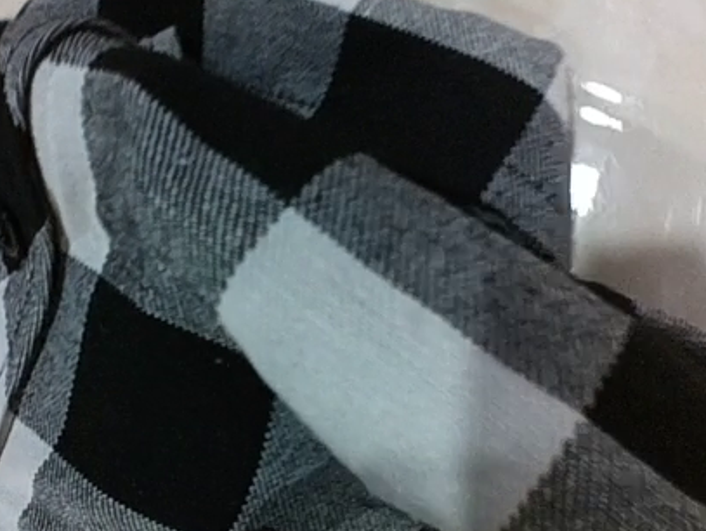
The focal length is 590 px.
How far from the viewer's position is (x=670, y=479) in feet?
0.214

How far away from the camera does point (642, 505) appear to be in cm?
6.5

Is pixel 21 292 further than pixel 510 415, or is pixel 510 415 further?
pixel 21 292

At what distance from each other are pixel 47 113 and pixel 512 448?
0.094 metres

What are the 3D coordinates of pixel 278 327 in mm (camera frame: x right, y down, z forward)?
(-10, 9, 82)

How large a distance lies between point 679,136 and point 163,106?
0.091 metres

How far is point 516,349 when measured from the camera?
0.071m

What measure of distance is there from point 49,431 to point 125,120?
0.066 metres

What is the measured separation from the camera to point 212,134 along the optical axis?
81 millimetres

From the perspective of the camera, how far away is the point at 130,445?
0.101 m

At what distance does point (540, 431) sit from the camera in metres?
0.070

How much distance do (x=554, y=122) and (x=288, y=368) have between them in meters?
0.064

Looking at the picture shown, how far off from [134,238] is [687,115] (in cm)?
10.3

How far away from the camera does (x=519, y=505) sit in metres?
0.071

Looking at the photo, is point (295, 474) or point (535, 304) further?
point (295, 474)

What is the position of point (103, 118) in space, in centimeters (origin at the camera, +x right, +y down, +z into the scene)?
(-4.0, -2.4, 8.8)

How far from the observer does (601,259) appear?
10.5 centimetres

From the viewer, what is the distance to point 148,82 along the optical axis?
3.29 inches

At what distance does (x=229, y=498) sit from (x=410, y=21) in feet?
0.312

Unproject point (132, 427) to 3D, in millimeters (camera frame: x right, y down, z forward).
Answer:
(-40, 30, 101)

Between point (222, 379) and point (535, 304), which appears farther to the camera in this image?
point (222, 379)
